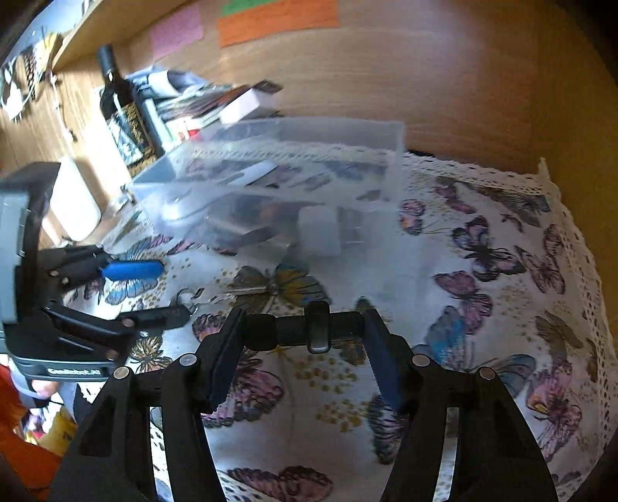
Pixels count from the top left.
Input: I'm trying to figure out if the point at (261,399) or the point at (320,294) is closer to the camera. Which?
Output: point at (261,399)
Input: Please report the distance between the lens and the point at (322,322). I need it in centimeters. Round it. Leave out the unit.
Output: 11
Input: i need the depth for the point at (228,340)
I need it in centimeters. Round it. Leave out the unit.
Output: 9
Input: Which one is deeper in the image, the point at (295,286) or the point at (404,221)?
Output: point at (404,221)
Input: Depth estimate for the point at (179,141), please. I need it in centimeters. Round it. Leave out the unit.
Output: 32
